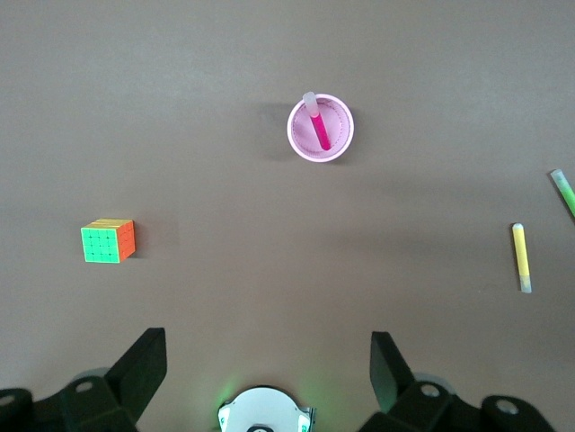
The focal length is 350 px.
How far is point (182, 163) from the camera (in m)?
0.585
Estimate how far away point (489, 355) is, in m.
0.663
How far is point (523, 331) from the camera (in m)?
0.647
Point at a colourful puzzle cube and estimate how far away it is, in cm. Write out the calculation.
Pixel: (109, 242)
Edges: (108, 219), (108, 262)
Apparent size = 262 − 219 = 43 px
Physical size ≈ 7.6 cm
Depth = focal length × physical size / apparent size = 350 × 7.6 / 43 = 61.9 cm
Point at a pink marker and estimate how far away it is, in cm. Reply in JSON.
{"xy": [310, 101], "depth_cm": 45.4}
